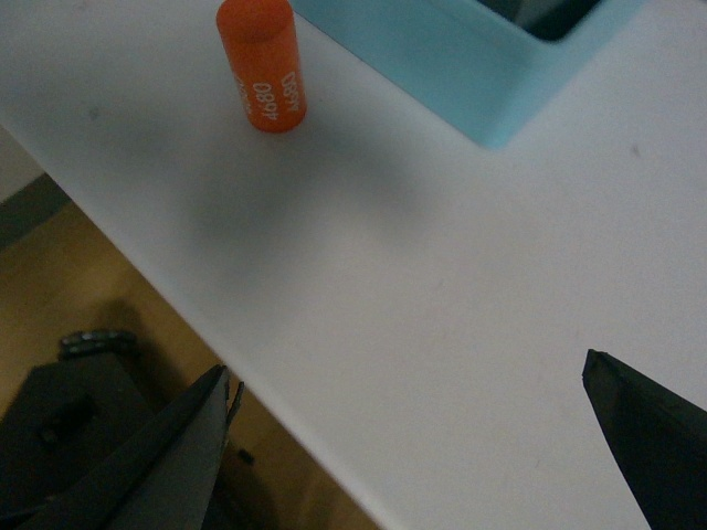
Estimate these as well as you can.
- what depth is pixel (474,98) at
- Pixel (474,98) sits about 0.288 metres away.
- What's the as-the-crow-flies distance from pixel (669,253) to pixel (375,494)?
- 0.249 metres
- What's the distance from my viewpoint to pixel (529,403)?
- 0.262 metres or so.
